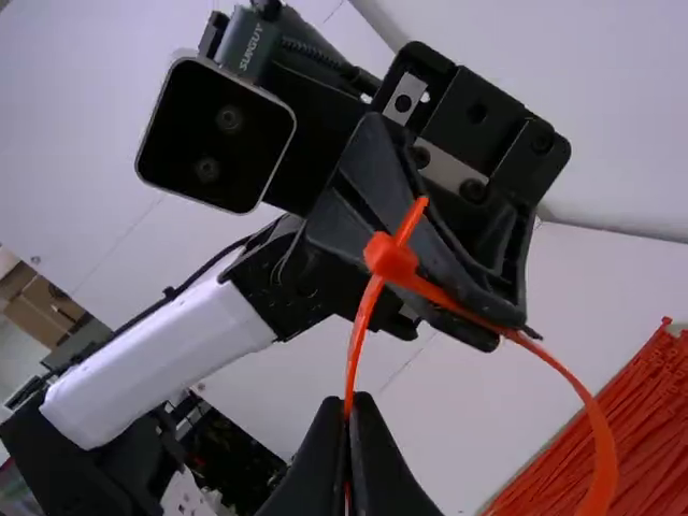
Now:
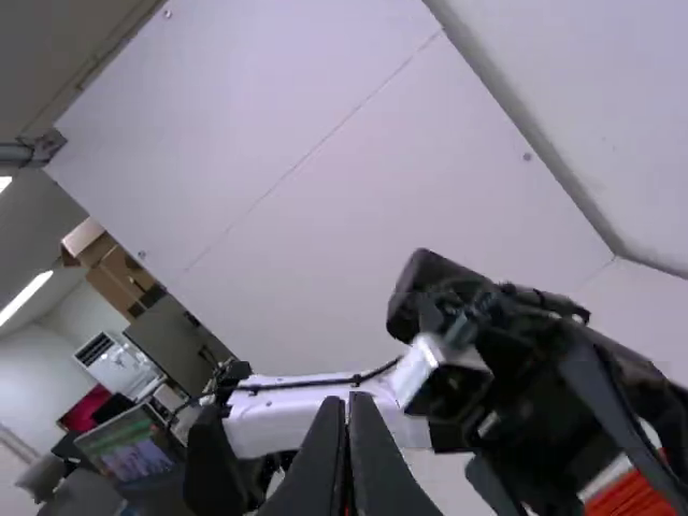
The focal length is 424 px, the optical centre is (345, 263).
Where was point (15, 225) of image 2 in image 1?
out of view
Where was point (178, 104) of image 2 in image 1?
[64, 87]
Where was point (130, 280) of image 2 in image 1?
[53, 308]
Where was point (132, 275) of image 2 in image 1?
[56, 304]
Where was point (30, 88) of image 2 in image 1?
out of view
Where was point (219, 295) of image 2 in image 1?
[133, 298]
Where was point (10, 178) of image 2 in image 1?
out of view
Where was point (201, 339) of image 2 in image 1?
hidden
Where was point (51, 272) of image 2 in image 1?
out of view
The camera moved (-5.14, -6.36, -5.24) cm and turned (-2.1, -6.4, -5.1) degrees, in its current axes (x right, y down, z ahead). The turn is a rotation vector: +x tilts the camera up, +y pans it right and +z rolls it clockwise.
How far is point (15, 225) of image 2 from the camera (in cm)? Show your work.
Match in image 1: out of view, so can't triangulate
Depth ≈ 327.6 cm
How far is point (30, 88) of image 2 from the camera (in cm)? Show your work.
Match in image 1: out of view, so can't triangulate
Depth ≈ 234.3 cm
